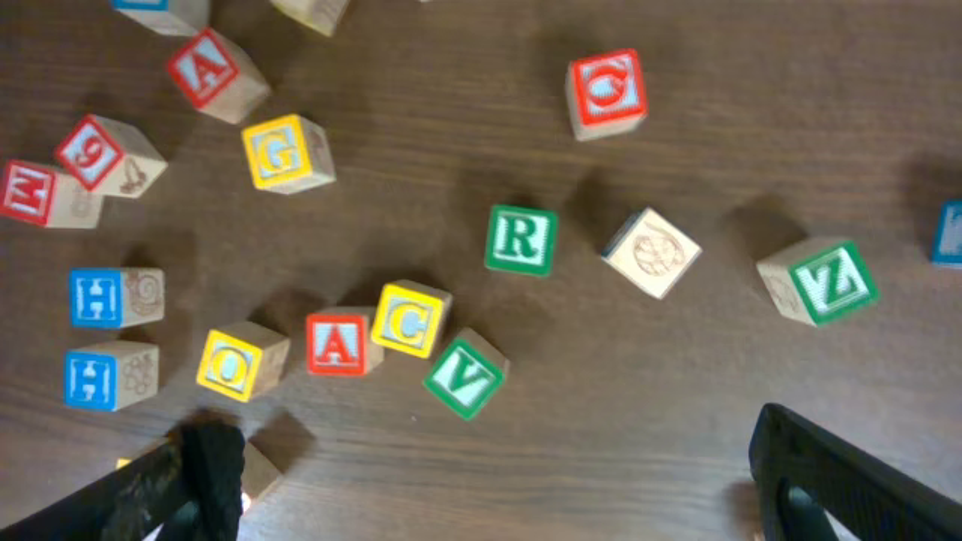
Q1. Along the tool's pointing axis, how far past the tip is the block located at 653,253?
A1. About 5.2 inches.

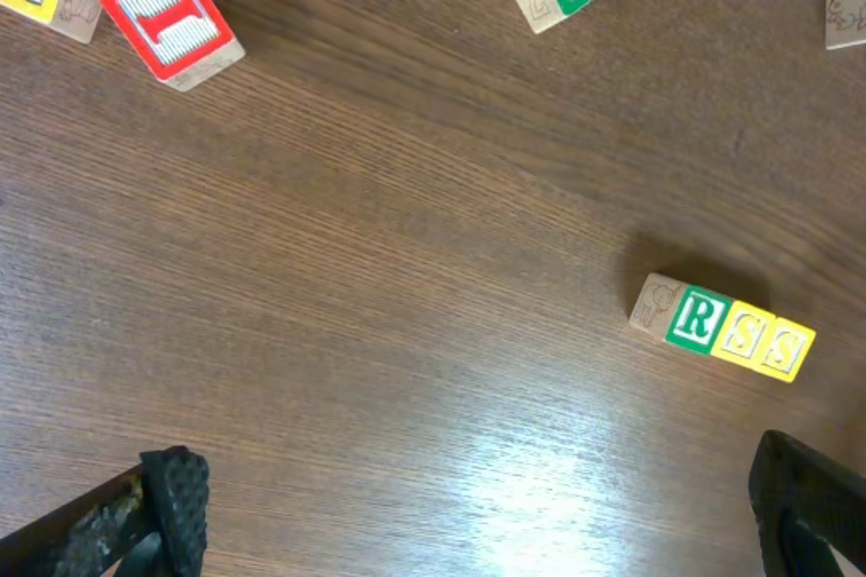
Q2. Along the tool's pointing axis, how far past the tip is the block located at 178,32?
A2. About 4.7 inches.

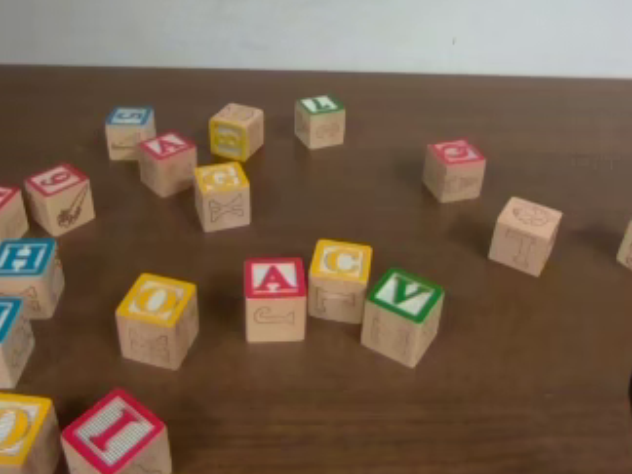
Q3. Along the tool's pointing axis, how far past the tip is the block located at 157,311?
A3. About 6.5 inches.

